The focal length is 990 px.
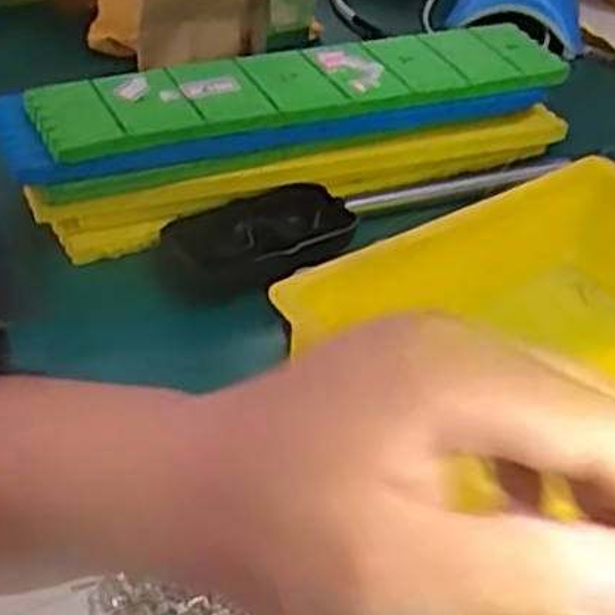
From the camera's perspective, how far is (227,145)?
1.795ft

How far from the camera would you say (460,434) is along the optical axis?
22.7 centimetres

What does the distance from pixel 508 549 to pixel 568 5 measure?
0.692 meters

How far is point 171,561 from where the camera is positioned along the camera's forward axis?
0.250 m

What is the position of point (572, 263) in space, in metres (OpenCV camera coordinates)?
(0.152, -0.027, 0.578)

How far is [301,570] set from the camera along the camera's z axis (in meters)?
0.220

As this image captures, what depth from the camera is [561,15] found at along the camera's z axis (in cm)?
80.6

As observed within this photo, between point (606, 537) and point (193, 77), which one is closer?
point (606, 537)

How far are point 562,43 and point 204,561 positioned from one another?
2.245 feet

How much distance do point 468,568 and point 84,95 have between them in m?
0.392

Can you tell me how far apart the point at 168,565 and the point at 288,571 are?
0.042 metres

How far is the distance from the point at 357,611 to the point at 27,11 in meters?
0.688

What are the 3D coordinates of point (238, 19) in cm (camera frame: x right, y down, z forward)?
(-4.6, -19.1, 63.6)

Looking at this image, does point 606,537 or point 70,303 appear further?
point 70,303

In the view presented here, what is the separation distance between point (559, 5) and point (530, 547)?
68.4 centimetres

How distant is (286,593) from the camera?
22.5 centimetres

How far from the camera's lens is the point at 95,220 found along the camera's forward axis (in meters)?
0.538

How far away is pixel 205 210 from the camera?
0.563 meters

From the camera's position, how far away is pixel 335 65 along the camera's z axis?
0.598 m

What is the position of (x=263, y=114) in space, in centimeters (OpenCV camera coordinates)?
(-2.5, -11.0, 55.2)
